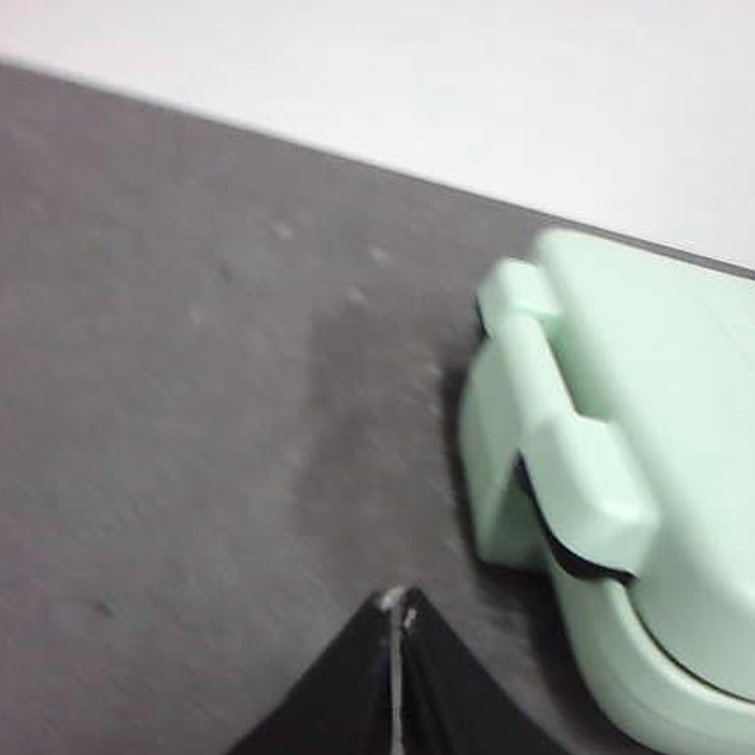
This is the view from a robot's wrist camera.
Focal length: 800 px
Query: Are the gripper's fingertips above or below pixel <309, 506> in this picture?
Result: below
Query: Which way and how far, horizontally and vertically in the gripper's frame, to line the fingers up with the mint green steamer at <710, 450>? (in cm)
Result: right by 9.7 and down by 2.5
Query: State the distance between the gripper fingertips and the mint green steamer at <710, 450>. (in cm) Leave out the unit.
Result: 16.2
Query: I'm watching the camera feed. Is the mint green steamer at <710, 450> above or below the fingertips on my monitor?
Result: above
